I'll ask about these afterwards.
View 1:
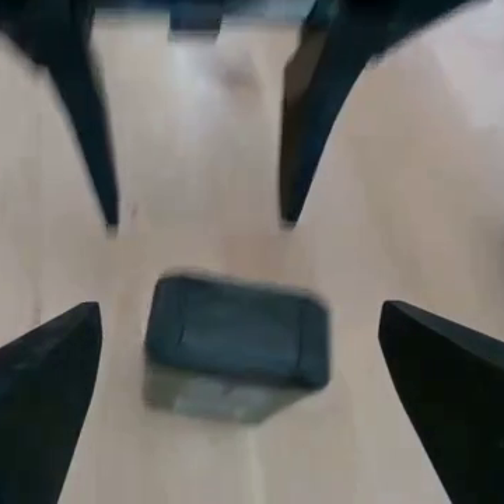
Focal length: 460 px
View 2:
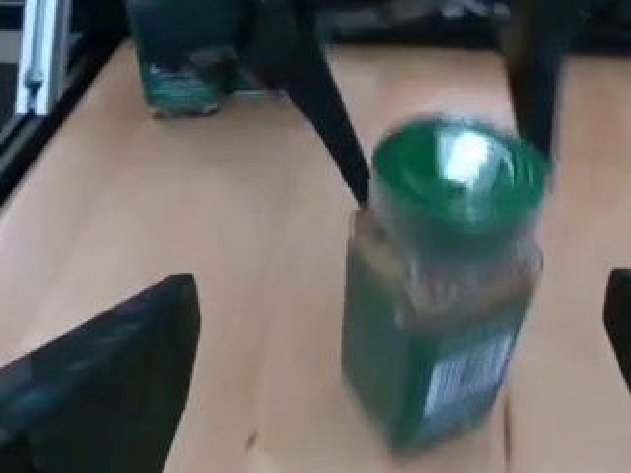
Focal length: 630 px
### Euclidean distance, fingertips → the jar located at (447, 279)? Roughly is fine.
6 centimetres.

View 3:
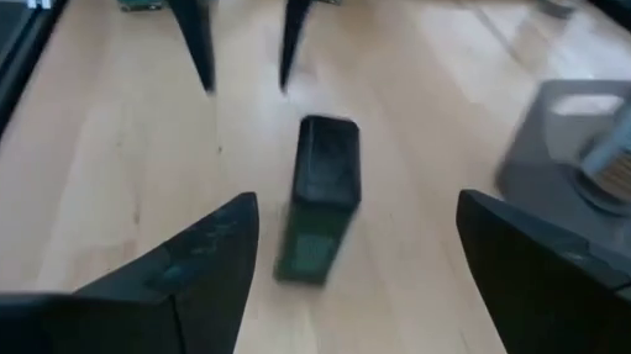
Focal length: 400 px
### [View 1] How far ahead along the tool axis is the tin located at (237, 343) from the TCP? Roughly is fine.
2 centimetres.

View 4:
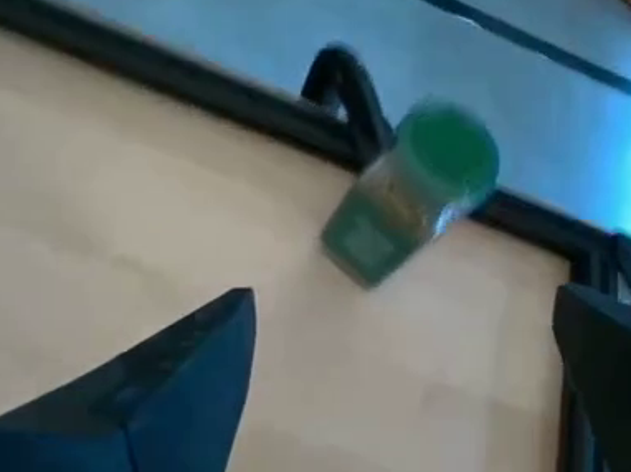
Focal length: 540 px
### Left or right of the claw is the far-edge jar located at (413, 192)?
Right.

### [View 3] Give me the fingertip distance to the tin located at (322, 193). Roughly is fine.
6 centimetres.

